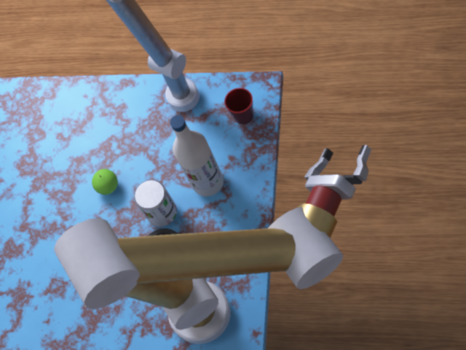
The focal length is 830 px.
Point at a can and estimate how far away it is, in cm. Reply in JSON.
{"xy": [155, 203], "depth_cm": 182.2}
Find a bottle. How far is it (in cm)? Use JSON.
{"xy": [196, 159], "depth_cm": 175.9}
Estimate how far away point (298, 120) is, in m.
2.820
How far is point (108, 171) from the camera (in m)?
1.947
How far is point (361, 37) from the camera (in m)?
2.910
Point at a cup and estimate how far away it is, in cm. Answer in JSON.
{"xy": [239, 105], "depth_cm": 199.5}
